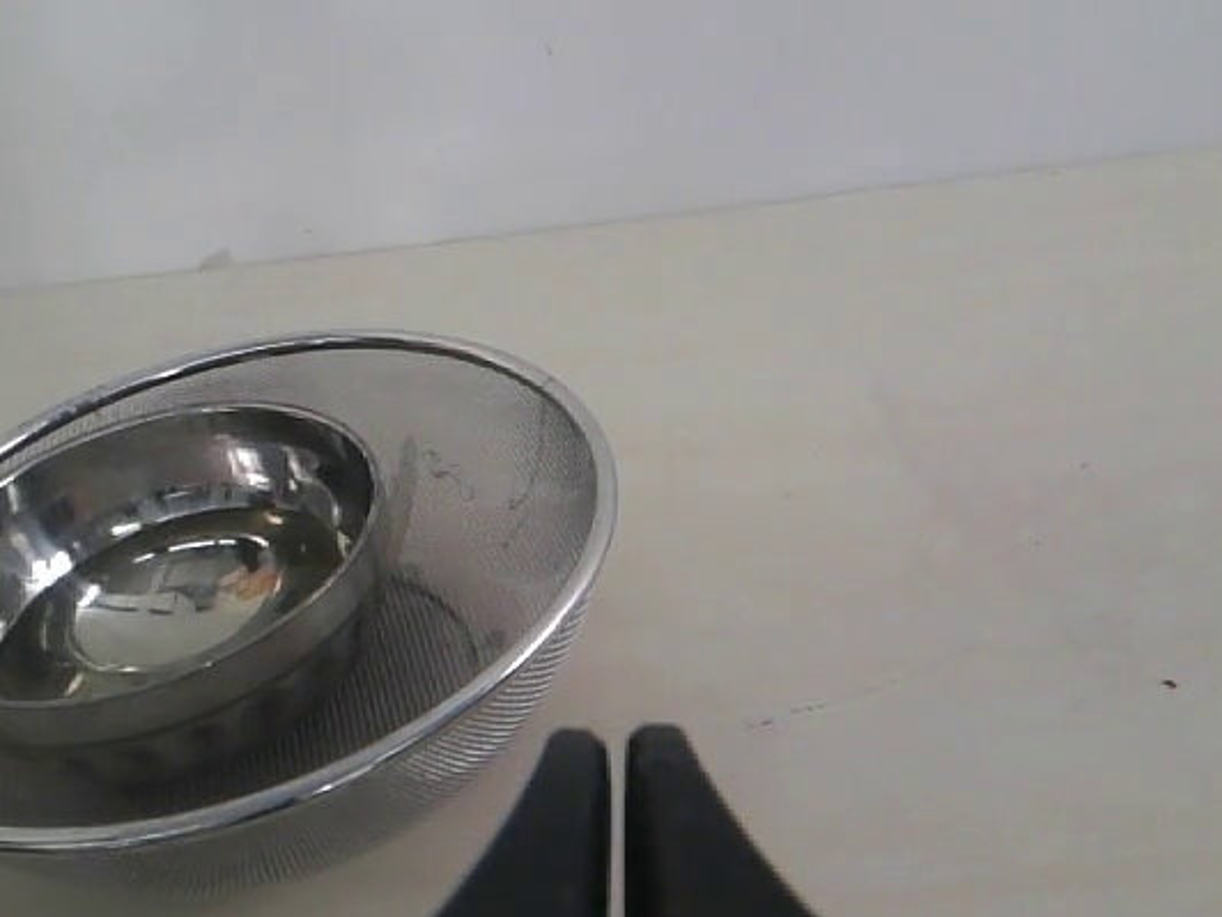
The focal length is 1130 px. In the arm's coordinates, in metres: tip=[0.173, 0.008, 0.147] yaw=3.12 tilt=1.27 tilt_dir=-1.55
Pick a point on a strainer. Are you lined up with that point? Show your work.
Strainer: at (511, 578)
Where the gripper would land, going straight down: below the image
Gap right in the image ≈ -0.054 m
Gap up in the image ≈ 0.217 m
Image right, in the arm's axes = (cos(yaw), sin(yaw)) = (cos(3.12), sin(3.12)) = (-1.000, 0.022)
Image up, in the arm's axes = (-sin(yaw), cos(yaw)) = (-0.022, -1.000)
Move = gap right × image right + gap up × image up = -0.054 × (-1.000, 0.022) + 0.217 × (-0.022, -1.000) = (0.049, -0.218) m
Goal = tip + move = (0.173, 0.008) + (0.049, -0.218) = (0.222, -0.210) m
Distance to move = √(0.049² + (-0.218)²) = 0.223 m
Lined up (within 0.02 m)? 0.223 ≥ 0.02, so no
